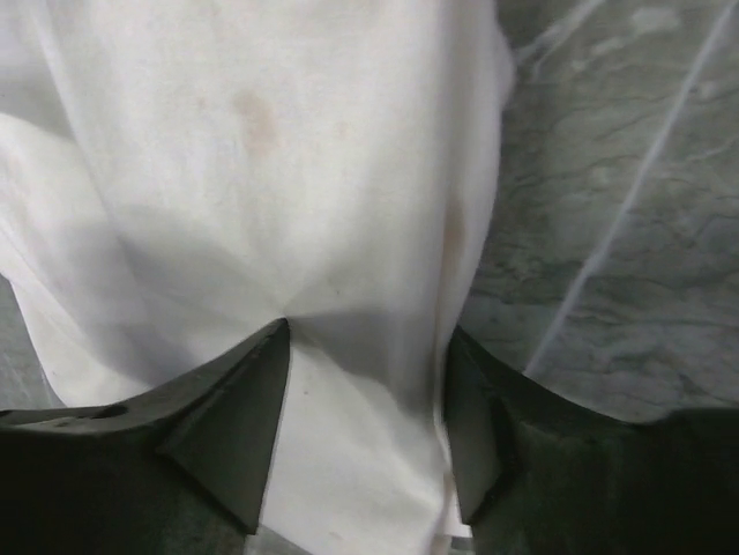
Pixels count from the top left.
Is 9 cm more than the distance from the fingertips to the white cloth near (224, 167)?
Answer: yes
